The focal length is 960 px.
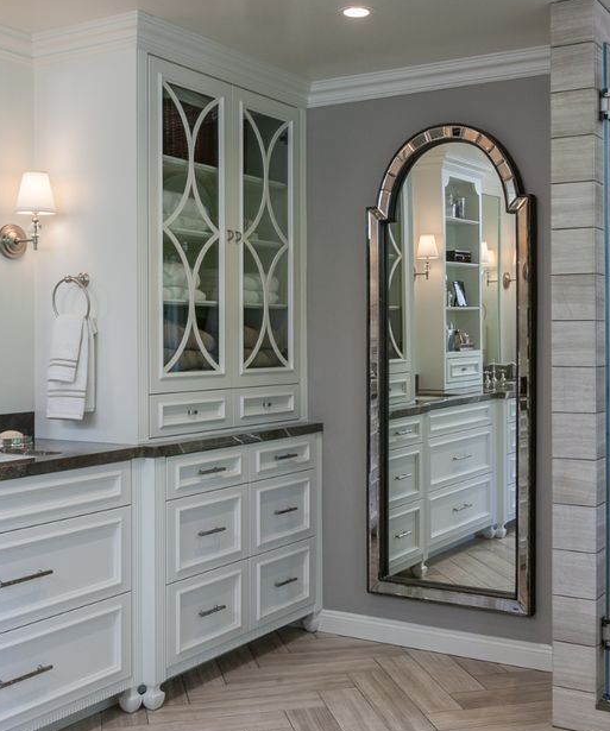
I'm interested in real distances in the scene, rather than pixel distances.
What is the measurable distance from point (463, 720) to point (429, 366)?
1.44 metres

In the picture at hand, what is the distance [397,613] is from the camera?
166 inches

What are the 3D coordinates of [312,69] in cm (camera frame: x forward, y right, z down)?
(414, 3, -127)

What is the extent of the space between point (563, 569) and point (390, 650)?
45.2 inches

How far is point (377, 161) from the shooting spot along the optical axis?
13.9 ft

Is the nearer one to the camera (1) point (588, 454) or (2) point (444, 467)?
(1) point (588, 454)

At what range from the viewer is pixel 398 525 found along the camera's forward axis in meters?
4.22

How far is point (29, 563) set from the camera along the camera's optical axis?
122 inches

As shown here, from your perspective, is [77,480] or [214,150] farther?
[214,150]

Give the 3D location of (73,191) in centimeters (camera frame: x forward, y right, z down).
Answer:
(371, -88, -66)

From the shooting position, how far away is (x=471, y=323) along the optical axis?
393 centimetres

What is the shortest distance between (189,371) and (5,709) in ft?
4.48

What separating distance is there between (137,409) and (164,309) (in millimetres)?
393

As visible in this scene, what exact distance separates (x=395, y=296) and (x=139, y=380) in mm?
1233

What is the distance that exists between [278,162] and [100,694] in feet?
7.58

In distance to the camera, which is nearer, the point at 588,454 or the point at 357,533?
the point at 588,454

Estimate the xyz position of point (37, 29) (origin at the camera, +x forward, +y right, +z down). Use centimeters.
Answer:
(367, -100, -126)

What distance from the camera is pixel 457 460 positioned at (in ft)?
13.3

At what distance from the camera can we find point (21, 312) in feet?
12.4

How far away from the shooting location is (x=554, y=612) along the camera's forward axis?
3.27m

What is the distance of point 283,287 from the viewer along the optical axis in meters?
4.31
